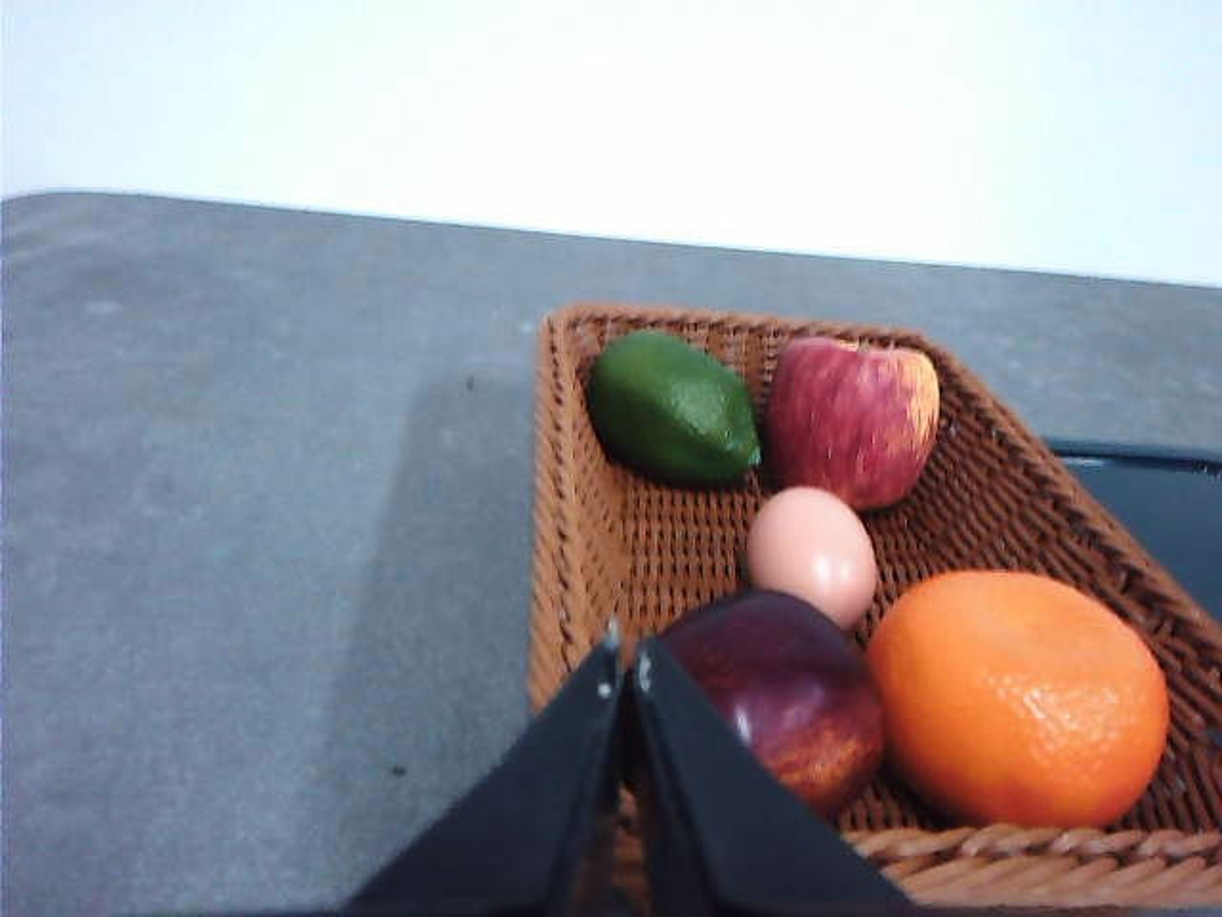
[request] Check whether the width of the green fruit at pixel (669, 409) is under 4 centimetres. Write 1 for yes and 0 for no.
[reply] 0
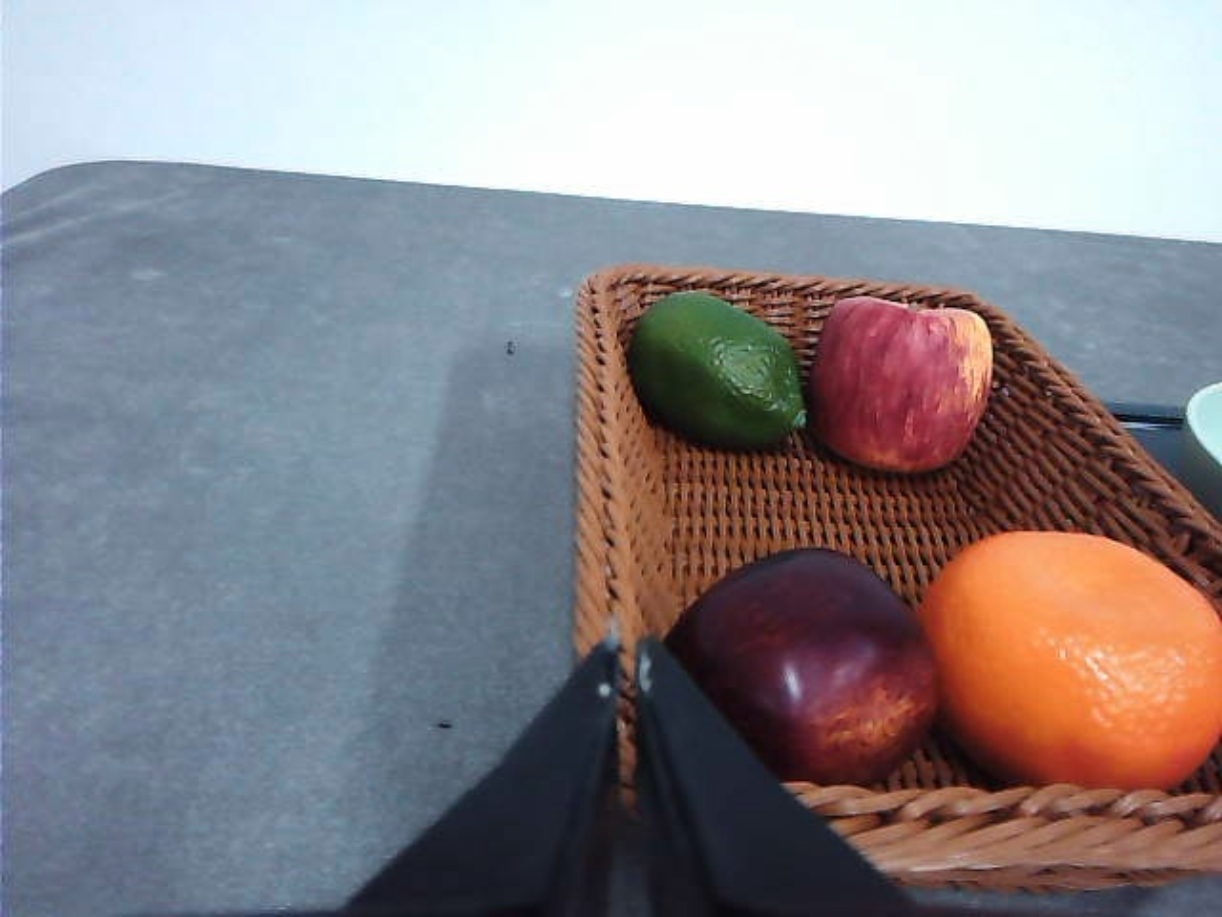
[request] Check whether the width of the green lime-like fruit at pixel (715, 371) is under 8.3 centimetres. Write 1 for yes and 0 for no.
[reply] 1
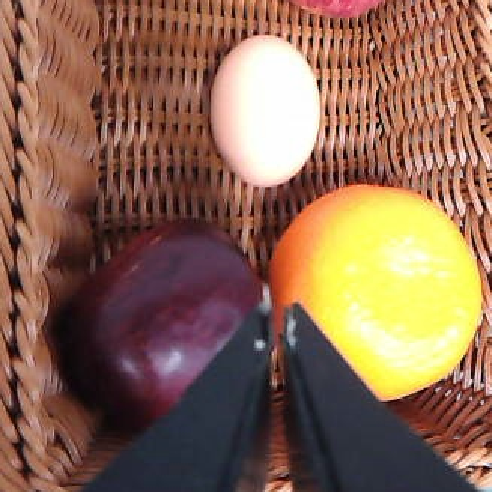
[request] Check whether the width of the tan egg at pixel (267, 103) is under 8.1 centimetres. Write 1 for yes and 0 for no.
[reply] 1
